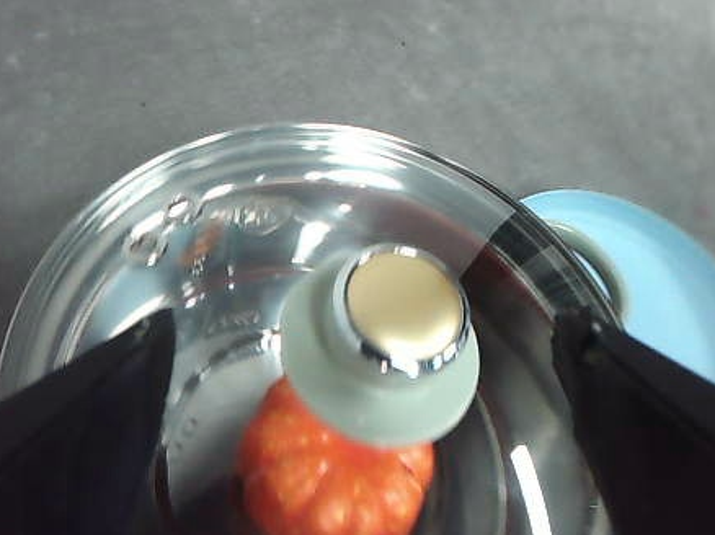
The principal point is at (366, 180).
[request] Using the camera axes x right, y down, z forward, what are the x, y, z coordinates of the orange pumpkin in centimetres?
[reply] (-1.3, 11.3, 26.2)
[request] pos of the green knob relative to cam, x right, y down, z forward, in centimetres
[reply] (0.9, 4.7, 22.7)
